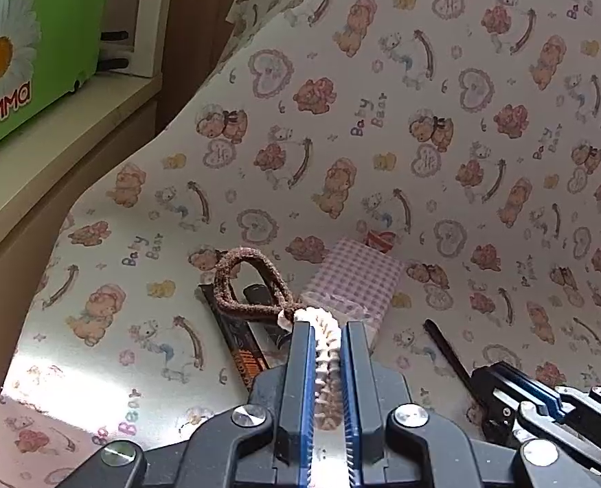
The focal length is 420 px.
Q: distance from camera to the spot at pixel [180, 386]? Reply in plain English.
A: Looking through the camera, the spot at pixel [180, 386] is about 21.3 cm away.
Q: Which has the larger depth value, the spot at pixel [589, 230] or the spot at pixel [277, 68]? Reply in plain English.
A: Ranking the spot at pixel [589, 230] and the spot at pixel [277, 68] by depth, the farther comes out as the spot at pixel [589, 230].
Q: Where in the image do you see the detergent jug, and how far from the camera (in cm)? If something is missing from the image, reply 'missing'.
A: missing
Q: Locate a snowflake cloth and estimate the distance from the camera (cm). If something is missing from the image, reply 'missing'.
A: missing
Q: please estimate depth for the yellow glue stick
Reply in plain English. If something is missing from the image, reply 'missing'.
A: missing
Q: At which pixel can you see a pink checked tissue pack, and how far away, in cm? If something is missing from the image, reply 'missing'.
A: [354, 278], 26.7 cm
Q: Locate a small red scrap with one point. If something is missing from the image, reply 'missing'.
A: [382, 240]
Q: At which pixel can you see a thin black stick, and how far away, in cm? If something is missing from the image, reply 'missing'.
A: [447, 350], 27.0 cm
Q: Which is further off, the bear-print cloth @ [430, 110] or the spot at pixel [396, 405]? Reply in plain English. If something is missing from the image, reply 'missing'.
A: Of the pair the bear-print cloth @ [430, 110] and the spot at pixel [396, 405], the one farther out is the bear-print cloth @ [430, 110].
